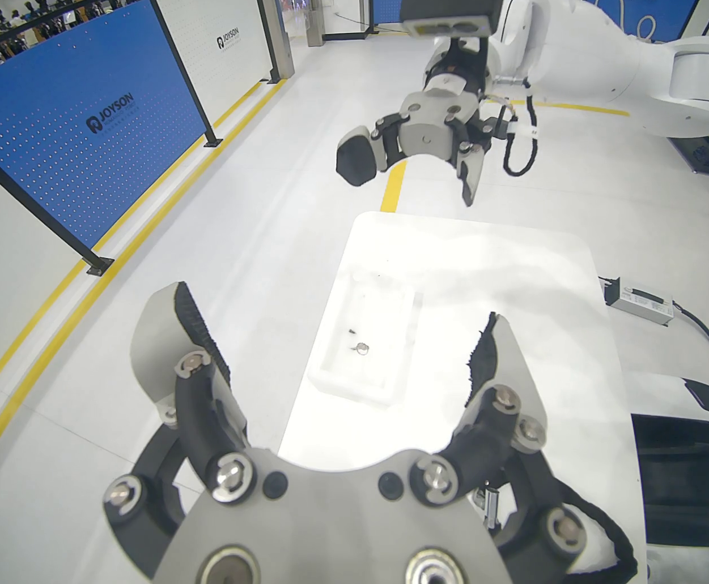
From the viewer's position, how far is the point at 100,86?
4.585 feet

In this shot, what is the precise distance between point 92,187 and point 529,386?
227.1 cm

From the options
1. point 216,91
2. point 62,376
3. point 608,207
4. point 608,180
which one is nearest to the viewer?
point 62,376

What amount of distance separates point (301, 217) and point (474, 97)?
1.56m

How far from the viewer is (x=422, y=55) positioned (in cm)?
326.7

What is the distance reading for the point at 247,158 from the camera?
2.21 metres

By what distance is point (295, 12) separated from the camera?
3560mm

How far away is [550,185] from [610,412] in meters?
1.80

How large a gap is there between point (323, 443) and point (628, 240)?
198.8 cm

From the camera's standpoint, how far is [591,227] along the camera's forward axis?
1584 mm

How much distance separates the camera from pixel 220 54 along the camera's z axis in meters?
2.27

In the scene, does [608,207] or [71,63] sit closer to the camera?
[71,63]

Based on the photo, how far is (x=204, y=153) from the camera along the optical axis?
2.33 m

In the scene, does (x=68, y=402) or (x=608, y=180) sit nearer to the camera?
(x=68, y=402)

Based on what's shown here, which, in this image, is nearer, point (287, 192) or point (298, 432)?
point (298, 432)

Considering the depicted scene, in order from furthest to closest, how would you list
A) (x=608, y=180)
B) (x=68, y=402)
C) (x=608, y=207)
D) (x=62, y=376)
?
1. (x=608, y=180)
2. (x=608, y=207)
3. (x=62, y=376)
4. (x=68, y=402)

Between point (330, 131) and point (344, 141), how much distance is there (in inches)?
96.29

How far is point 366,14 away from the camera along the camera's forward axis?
3709mm

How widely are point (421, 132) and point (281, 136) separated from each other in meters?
2.54

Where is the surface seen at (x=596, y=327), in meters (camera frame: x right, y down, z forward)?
(0.497, 0.072, 0.560)

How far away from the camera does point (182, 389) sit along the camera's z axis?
7.6 centimetres

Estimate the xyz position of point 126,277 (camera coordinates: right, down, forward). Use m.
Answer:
(-1.412, -0.095, 1.549)

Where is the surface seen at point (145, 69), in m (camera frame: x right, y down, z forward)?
(-1.412, -1.520, 1.644)
